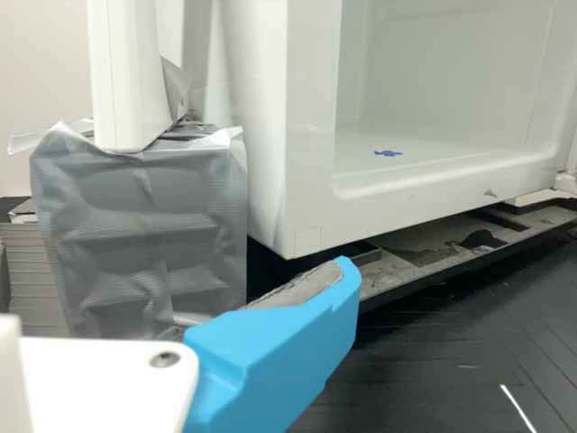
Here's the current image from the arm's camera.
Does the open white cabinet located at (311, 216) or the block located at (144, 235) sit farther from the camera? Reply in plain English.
Between the open white cabinet located at (311, 216) and the block located at (144, 235), the more distant from the lens is the open white cabinet.
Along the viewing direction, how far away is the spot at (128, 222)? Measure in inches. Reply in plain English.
The scene depth at the spot at (128, 222) is 7.5 inches.
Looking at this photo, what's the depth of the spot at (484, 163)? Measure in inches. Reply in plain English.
In camera coordinates, the spot at (484, 163) has a depth of 12.3 inches.
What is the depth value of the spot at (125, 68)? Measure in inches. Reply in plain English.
The camera sees the spot at (125, 68) at a depth of 6.9 inches.
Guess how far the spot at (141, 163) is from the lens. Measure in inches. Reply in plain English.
The distance from the camera to the spot at (141, 163) is 7.2 inches.
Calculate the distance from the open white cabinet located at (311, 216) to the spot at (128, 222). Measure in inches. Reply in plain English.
As the crow flies, the open white cabinet located at (311, 216) to the spot at (128, 222) is 3.9 inches.
